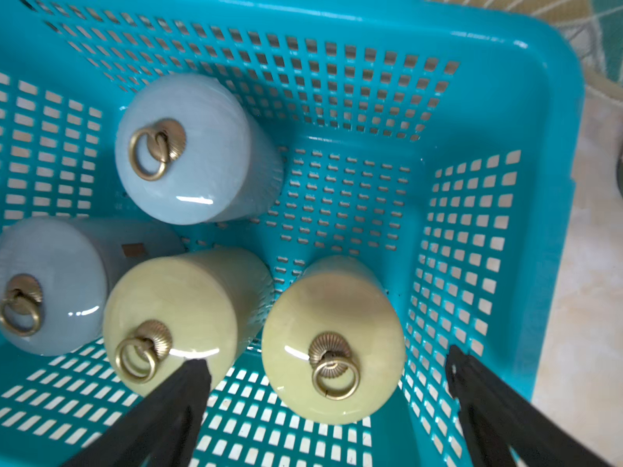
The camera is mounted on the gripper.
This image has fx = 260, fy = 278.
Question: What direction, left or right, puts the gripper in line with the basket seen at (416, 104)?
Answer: right

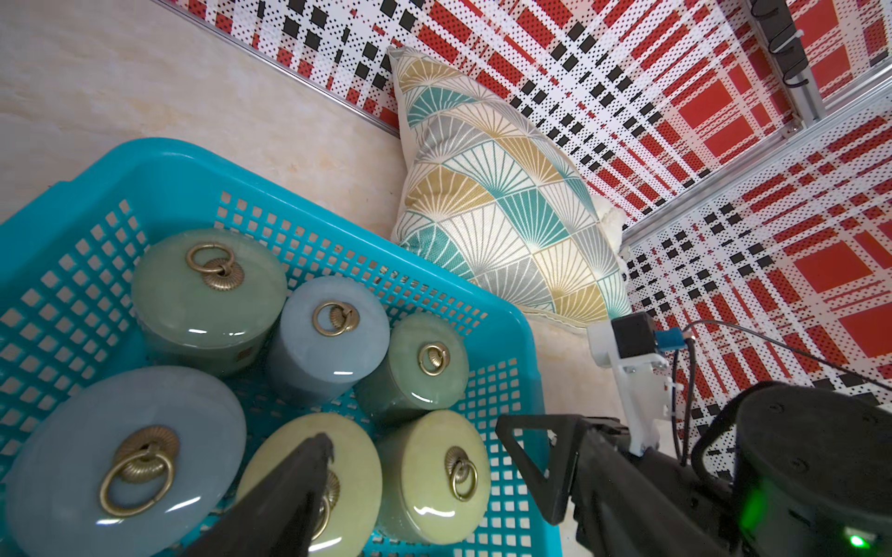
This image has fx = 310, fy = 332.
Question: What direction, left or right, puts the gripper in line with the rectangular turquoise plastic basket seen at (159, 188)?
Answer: left

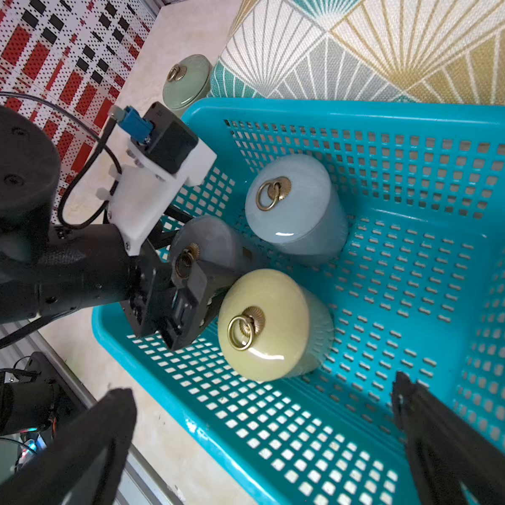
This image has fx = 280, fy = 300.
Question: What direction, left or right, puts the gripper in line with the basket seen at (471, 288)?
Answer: right

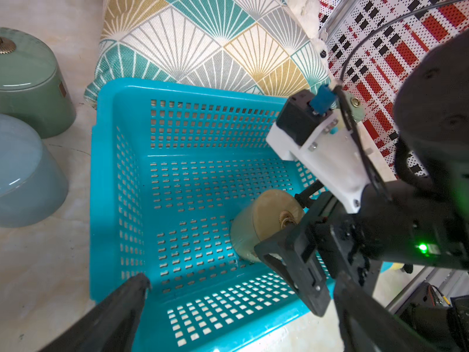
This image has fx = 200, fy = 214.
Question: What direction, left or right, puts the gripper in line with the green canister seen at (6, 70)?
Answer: left

